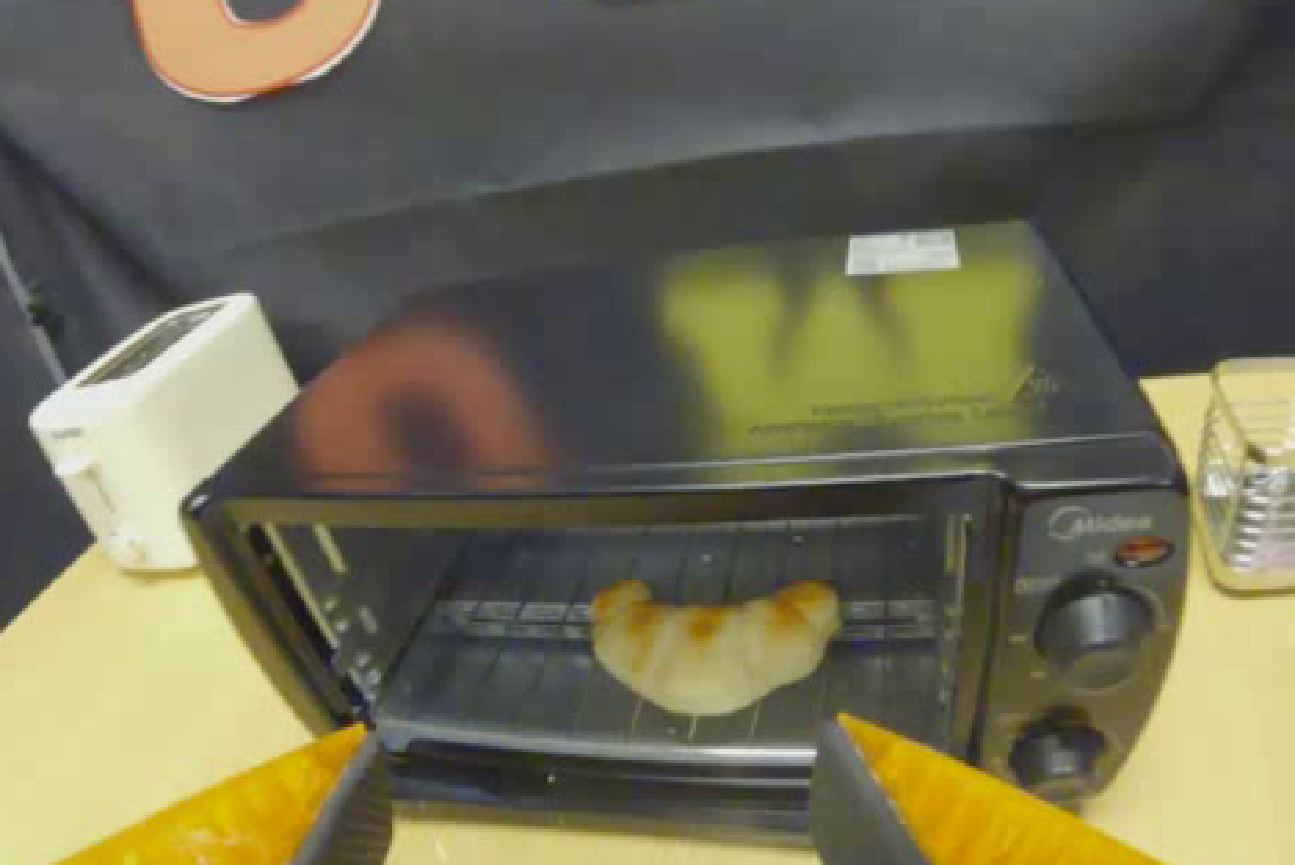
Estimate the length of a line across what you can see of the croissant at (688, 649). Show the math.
Actual size ≈ 9.4 cm
Endpoints: (592, 649), (826, 649)
Size in pixels = 826 − 592 = 234 px
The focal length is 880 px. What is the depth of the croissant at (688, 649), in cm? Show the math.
Depth = focal length × actual size / size in pixels = 880 × 9.4 / 234 = 35.4 cm
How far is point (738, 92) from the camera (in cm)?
67.9
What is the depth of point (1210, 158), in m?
0.591
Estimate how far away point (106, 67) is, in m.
0.711
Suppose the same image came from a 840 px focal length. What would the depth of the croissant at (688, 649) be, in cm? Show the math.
Depth = focal length × actual size / size in pixels = 840 × 9.4 / 234 = 33.7 cm
